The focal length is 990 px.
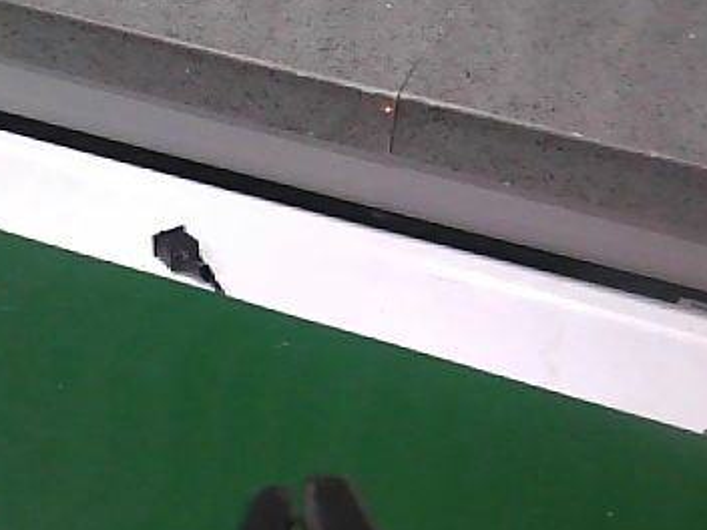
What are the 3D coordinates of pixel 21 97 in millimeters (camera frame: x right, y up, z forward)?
(-214, 108, 629)

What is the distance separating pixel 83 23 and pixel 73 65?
0.101 ft

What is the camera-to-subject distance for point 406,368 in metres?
0.408

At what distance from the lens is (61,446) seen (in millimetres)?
355

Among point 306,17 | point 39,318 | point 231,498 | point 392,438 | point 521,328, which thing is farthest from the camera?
point 306,17

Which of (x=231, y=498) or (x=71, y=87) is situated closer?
(x=231, y=498)

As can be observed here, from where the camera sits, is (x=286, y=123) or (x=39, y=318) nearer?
(x=39, y=318)

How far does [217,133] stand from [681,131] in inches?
10.39

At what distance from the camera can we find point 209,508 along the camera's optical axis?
0.342 m

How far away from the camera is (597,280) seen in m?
0.592

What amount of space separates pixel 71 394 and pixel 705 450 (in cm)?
24.7

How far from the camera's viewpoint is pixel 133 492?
1.125ft

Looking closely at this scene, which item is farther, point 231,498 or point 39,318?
point 39,318

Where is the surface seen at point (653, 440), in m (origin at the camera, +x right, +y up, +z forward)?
(0.117, -0.069, 0.394)

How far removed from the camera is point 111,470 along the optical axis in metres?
0.349

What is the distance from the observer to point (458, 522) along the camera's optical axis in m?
0.351

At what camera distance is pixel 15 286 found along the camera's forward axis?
16.50 inches

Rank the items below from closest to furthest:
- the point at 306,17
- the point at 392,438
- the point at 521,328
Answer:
the point at 392,438 < the point at 521,328 < the point at 306,17

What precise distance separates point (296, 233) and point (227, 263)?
5.1cm

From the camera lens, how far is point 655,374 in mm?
533

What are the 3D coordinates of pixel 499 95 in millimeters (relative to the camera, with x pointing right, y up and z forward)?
(79, 93, 552)

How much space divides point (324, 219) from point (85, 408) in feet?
0.862

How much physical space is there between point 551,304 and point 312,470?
249 mm
